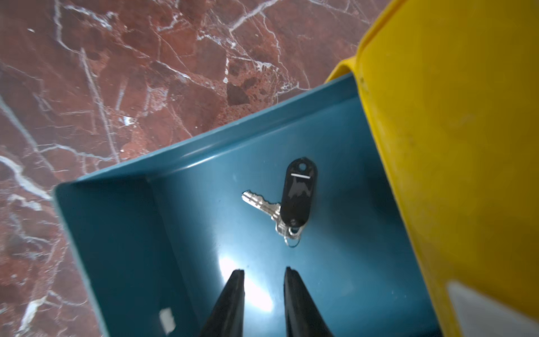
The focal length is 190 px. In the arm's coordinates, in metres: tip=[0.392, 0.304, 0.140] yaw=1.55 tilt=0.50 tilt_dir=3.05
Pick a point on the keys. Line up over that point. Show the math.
Keys: pixel (291, 201)
Going straight down, the gripper lands at: (261, 241)
Gap right in the image ≈ 0.022 m
Gap up in the image ≈ 0.029 m
Image right, in the arm's axes = (cos(yaw), sin(yaw)) = (cos(1.55), sin(1.55)) = (0.021, 1.000)
Image up, in the arm's axes = (-sin(yaw), cos(yaw)) = (-1.000, 0.021)
Move = gap right * image right + gap up * image up = 0.022 * (0.021, 1.000) + 0.029 * (-1.000, 0.021) = (-0.029, 0.023) m
Goal = tip + move = (0.392, 0.304) + (-0.029, 0.023) = (0.363, 0.327) m
Distance to move = sqrt((-0.029)^2 + 0.023^2) = 0.037 m
Lined up before the move (within 0.02 m)? 0.037 >= 0.02, so no
